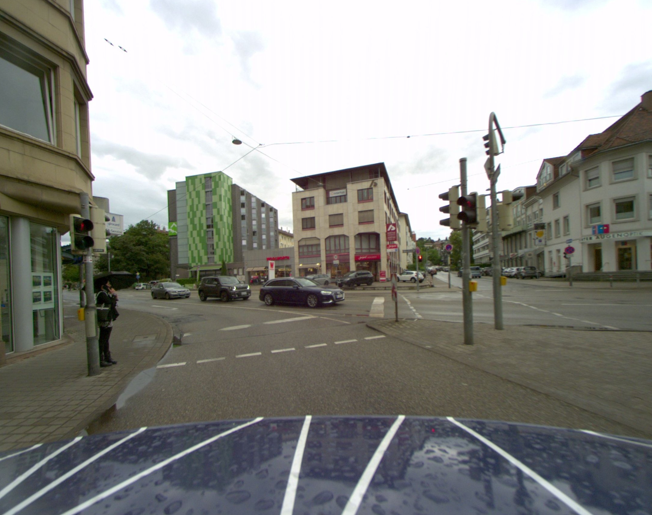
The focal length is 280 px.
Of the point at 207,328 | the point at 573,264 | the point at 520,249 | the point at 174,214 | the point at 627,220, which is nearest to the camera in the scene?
the point at 207,328

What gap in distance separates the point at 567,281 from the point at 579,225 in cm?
684

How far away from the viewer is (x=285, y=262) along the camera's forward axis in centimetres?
4250

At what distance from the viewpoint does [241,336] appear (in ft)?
25.0

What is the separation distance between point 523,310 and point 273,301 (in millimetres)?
10255

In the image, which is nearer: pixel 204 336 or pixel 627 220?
pixel 204 336

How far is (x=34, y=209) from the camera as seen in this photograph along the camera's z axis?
5.38 m

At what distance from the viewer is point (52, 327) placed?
656 cm

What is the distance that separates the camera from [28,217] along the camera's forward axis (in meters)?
5.44

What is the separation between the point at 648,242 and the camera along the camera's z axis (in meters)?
24.1

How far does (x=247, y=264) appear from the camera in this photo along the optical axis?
44.7m

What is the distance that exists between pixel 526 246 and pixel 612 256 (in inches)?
980

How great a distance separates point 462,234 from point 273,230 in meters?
71.0

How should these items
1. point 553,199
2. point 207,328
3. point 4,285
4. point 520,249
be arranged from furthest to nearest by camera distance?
point 520,249, point 553,199, point 207,328, point 4,285

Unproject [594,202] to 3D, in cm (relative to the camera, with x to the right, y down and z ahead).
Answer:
(2392, -478, 2675)

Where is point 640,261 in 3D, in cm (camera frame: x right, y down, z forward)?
(2545, 41, 2420)

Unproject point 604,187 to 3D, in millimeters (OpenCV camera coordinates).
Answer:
(23919, -5902, 25925)

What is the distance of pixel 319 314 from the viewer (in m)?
11.0

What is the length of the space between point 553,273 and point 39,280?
45.6 meters

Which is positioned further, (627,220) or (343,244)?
(343,244)

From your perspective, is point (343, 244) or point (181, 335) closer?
point (181, 335)

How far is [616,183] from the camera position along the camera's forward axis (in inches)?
1007

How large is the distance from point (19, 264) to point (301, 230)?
36.8 metres
